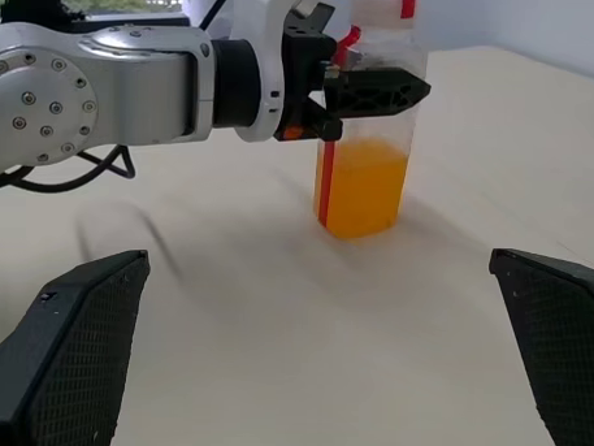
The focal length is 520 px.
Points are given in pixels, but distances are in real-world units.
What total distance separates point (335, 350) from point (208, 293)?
0.276 ft

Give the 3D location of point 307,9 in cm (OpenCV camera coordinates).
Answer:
(0.6, -11.7, 27.9)

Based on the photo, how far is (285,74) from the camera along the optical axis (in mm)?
289

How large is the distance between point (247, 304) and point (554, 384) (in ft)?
0.734

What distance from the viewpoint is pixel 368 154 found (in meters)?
0.340

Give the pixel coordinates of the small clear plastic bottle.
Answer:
(364, 181)

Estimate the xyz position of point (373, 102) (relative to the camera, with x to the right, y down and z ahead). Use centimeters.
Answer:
(4.6, -7.2, 30.6)

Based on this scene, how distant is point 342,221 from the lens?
361 mm

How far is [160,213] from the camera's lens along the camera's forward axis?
382 mm

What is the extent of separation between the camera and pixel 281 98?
0.282 metres

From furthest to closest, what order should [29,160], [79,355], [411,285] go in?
[411,285], [29,160], [79,355]

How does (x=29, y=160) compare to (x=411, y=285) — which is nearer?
(x=29, y=160)

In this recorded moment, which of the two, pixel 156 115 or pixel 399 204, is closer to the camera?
pixel 156 115

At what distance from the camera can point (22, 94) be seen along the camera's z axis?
220 millimetres

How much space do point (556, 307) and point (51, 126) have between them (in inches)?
8.84

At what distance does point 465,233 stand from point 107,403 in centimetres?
33.3

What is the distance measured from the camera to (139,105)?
9.87 inches

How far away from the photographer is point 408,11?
29.6 centimetres
